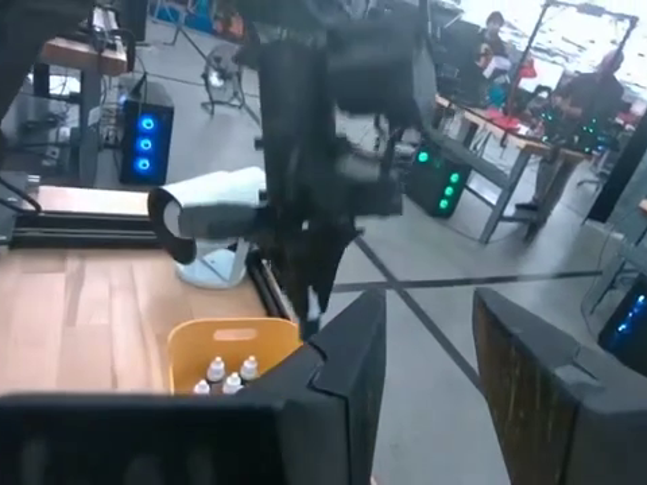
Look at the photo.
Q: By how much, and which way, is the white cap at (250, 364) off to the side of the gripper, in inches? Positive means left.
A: 6.5
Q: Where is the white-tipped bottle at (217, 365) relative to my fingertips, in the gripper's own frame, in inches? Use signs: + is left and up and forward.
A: 7.7, -9.4, 11.6
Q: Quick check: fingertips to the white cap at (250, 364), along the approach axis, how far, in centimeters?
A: 30.8
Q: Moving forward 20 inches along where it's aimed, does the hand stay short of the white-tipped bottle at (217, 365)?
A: no
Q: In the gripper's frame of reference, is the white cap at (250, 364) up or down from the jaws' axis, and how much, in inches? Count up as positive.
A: -9.7
